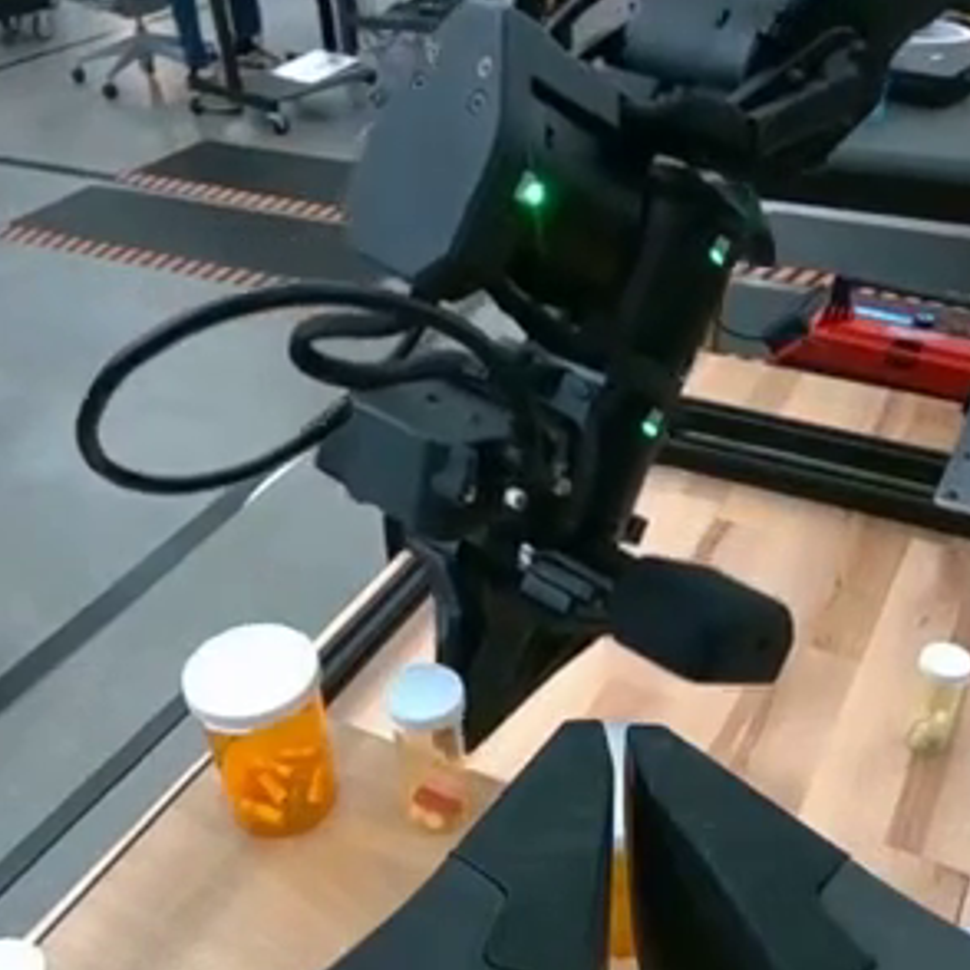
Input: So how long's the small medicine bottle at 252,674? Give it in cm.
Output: 7.5 cm
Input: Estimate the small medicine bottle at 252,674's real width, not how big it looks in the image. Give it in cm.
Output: 3.9 cm
